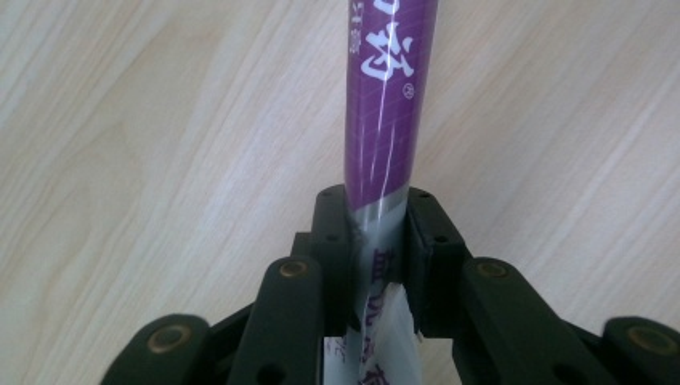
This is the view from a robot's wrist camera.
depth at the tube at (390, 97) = 69 millimeters
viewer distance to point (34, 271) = 151 millimeters
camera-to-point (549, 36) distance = 133 millimeters
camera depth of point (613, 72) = 133 millimeters
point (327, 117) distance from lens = 140 millimeters
